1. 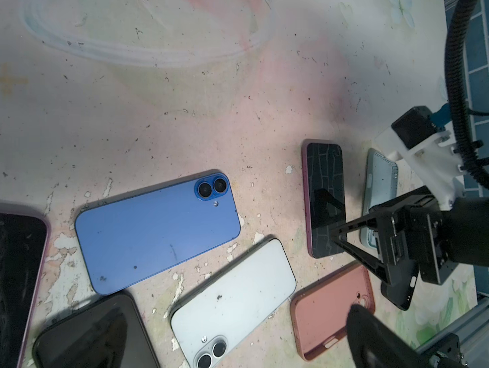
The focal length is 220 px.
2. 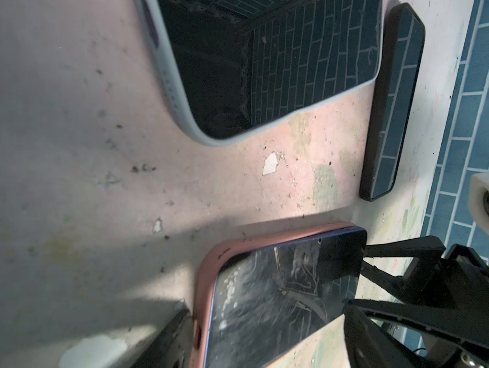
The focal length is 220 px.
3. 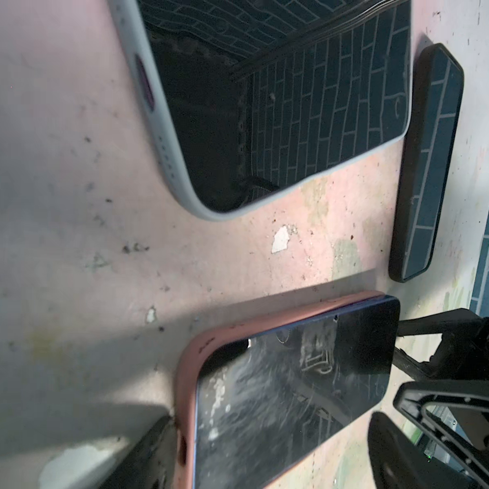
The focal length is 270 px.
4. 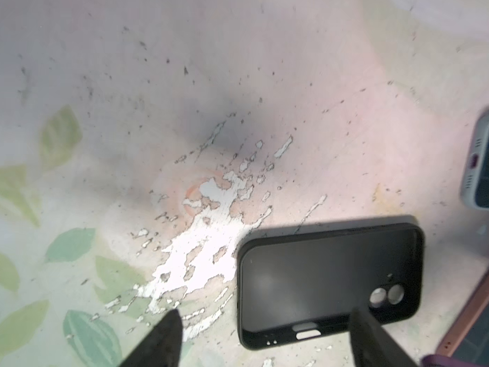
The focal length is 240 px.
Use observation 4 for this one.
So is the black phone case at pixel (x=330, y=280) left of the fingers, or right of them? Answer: That's right.
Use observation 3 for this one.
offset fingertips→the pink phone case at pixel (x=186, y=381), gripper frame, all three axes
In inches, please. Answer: Approximately 1.1 in to the left, 0.6 in up and 0.2 in forward.
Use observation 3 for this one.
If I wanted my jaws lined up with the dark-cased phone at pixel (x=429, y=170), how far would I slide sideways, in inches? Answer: Just about 4.7 in to the right.
